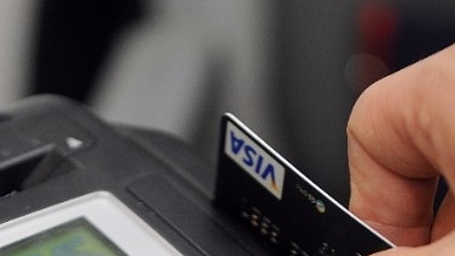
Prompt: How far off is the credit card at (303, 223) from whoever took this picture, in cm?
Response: 41.7 cm

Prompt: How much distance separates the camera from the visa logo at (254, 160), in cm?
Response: 42.3 cm

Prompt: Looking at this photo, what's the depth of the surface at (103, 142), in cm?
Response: 45.5 cm

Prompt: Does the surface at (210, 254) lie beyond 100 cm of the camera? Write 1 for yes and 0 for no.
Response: 0

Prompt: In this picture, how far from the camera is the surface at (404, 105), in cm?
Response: 38.4 cm

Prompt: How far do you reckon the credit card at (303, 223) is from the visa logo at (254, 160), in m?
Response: 0.019 m

